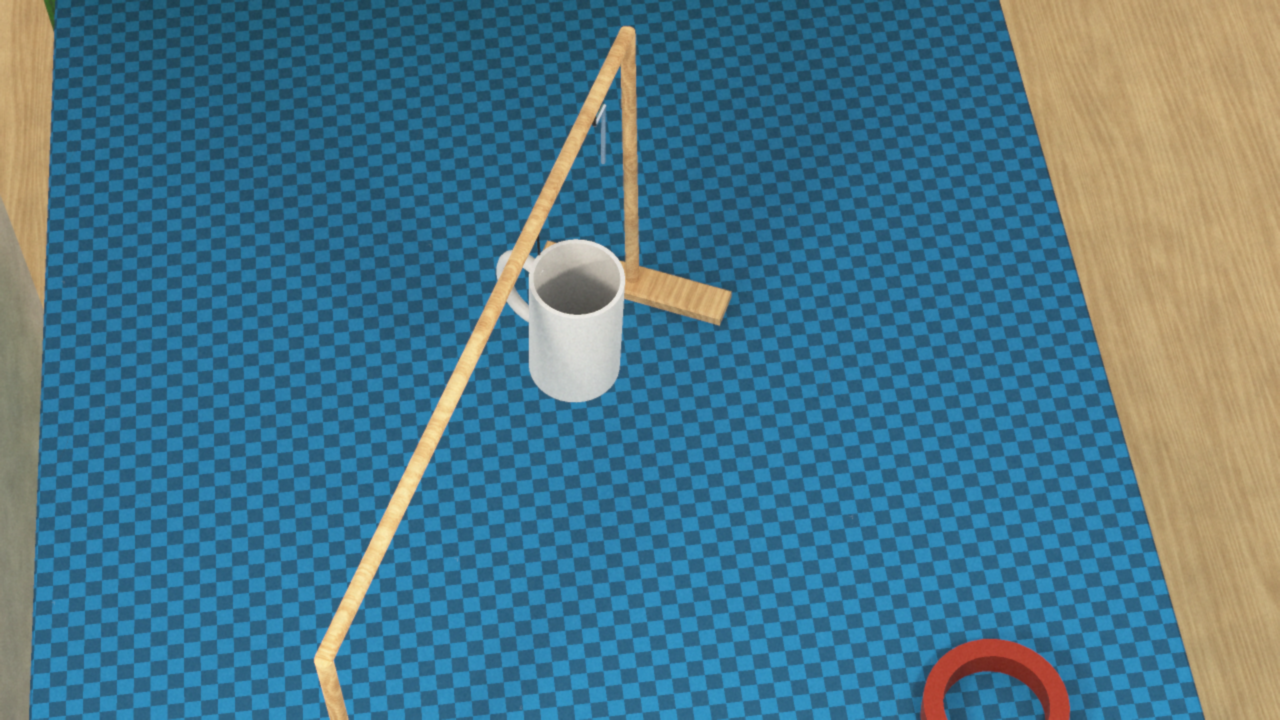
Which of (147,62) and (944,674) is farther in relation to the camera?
(147,62)

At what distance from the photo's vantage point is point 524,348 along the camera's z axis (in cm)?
184.9

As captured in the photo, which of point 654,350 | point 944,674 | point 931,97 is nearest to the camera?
point 944,674

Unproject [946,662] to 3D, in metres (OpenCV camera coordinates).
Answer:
(0.221, 0.218, 1.657)

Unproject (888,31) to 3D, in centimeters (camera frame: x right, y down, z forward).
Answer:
(22.1, -29.2, 204.2)

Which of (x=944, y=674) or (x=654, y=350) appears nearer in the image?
(x=944, y=674)

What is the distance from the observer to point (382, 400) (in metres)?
1.821

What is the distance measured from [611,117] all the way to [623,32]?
0.362m

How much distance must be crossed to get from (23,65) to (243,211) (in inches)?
45.95

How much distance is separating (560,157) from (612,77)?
83 mm

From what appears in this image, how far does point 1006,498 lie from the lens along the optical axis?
1764mm

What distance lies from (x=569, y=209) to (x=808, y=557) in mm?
385

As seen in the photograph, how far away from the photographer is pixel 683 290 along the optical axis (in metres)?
1.865

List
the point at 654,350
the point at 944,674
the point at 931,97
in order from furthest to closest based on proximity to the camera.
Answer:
the point at 931,97
the point at 654,350
the point at 944,674

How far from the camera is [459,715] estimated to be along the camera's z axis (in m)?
1.663

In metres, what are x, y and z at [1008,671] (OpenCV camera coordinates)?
(0.268, 0.227, 1.673)

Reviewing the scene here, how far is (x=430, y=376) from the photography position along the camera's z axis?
1.834m

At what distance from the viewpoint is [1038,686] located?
5.435 feet

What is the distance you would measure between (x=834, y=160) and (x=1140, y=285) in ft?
2.981

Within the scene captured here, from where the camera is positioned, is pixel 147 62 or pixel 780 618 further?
pixel 147 62

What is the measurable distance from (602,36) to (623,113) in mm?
357

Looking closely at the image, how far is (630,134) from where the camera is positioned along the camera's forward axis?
1.718 meters

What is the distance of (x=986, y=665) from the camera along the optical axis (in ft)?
5.483
